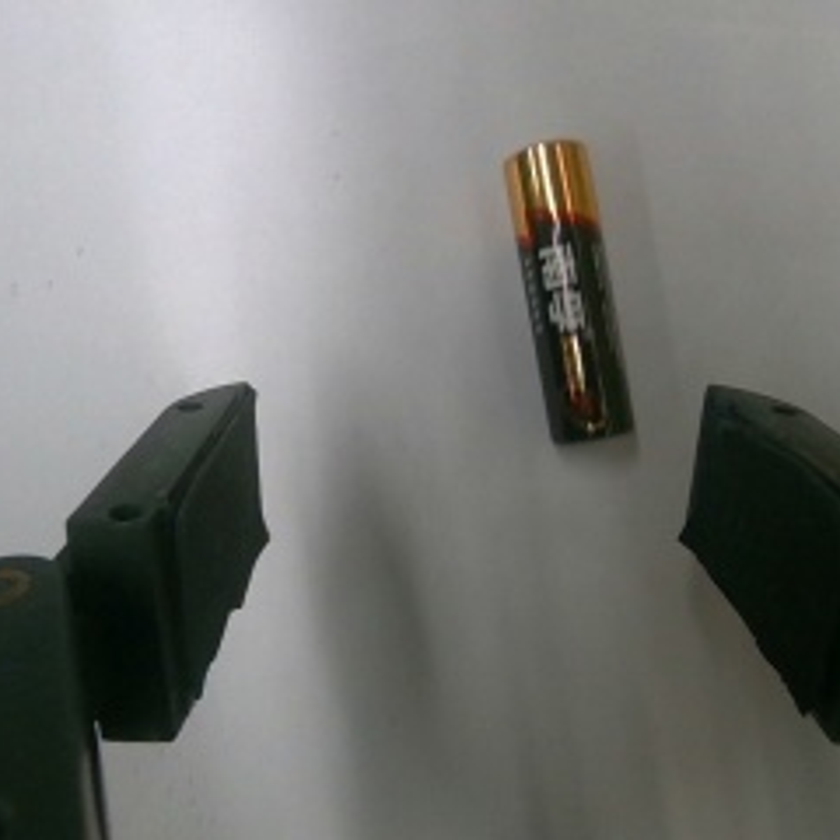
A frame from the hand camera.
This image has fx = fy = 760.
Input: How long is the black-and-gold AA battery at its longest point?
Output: 4.9 cm
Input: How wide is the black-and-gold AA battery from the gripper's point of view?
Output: 1.3 cm
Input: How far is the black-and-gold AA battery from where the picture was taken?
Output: 12.4 cm
